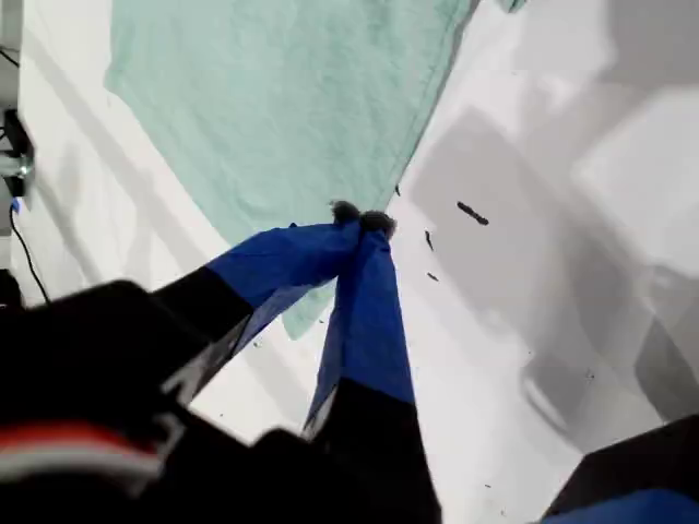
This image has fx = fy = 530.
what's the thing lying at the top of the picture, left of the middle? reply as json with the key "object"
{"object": "light green cloth"}
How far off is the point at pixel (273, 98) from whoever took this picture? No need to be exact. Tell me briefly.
Roughly 0.29 meters.
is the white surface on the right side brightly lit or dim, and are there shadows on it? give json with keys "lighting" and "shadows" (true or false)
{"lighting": "bright", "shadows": true}
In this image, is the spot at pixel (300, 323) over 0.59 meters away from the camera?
No.
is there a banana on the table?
no, there isn't one
